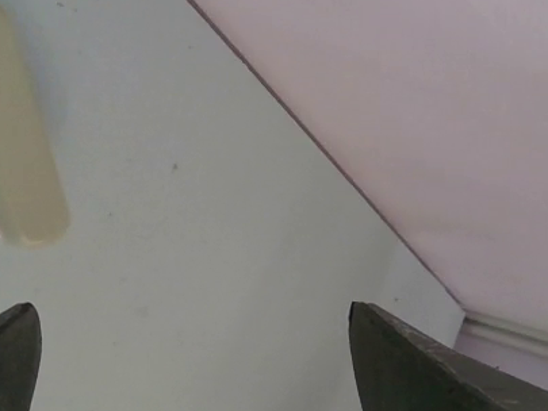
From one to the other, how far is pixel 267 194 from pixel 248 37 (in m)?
0.115

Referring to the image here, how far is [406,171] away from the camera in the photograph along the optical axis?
1.549 feet

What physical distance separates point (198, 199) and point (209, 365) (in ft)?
0.417

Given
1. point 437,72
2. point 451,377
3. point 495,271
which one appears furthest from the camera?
point 495,271

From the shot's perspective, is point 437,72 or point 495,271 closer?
point 437,72

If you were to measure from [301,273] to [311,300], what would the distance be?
1.37 inches

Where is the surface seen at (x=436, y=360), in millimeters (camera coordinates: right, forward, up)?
(28, 104, -27)

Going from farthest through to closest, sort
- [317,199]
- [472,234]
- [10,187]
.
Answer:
1. [472,234]
2. [317,199]
3. [10,187]

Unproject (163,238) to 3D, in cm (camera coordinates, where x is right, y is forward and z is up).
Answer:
(-7.0, 35.8, -2.1)

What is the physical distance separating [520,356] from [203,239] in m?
0.605

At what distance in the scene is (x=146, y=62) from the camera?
1.068 feet

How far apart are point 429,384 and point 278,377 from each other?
0.408 meters

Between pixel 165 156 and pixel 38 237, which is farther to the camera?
pixel 165 156

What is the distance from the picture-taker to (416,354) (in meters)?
0.108

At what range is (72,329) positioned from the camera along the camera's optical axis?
31.5cm

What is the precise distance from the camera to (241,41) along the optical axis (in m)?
0.376

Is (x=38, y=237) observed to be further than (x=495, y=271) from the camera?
No

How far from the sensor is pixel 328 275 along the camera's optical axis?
0.523 m

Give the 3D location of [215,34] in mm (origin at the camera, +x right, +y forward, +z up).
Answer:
(-37, 364, 105)

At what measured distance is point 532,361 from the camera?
0.814 meters

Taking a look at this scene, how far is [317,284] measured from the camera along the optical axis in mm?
510

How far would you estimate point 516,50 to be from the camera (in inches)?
11.62

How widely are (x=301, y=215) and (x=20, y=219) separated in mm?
269
